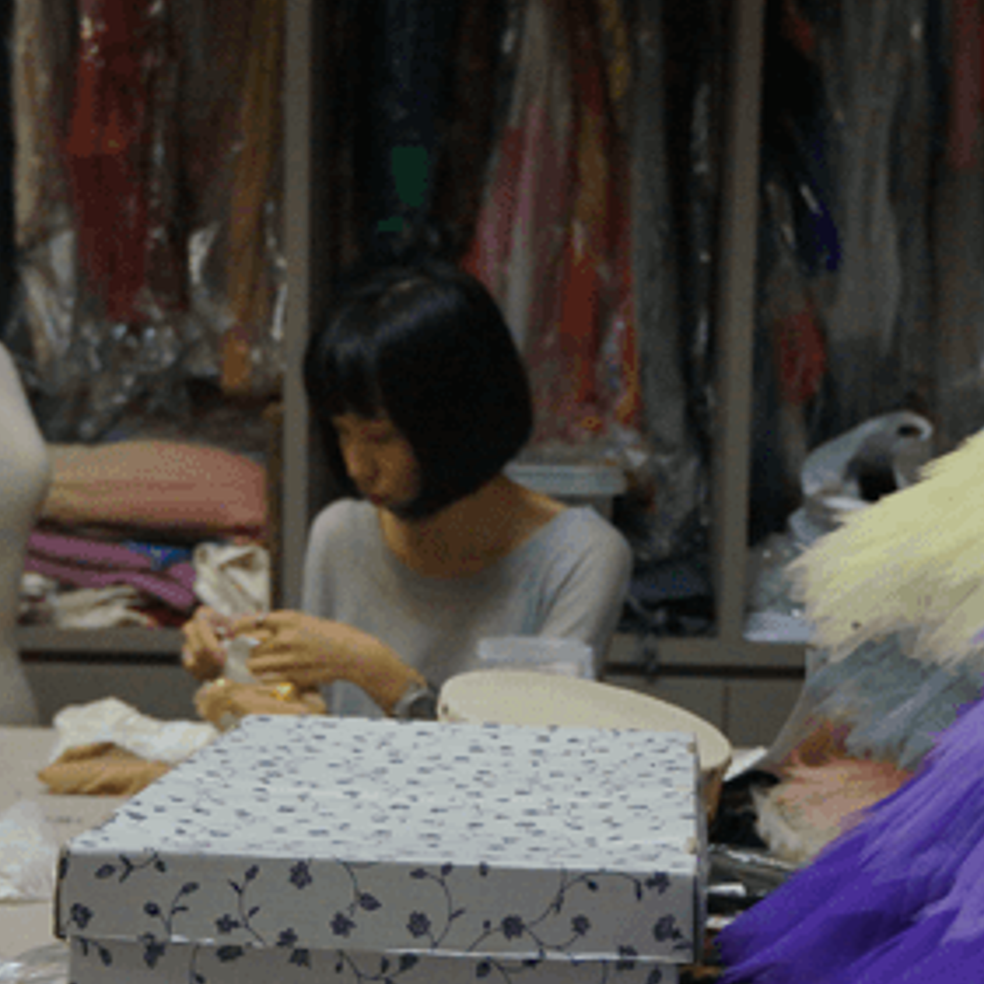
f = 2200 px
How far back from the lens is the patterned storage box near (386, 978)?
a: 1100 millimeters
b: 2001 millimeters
a
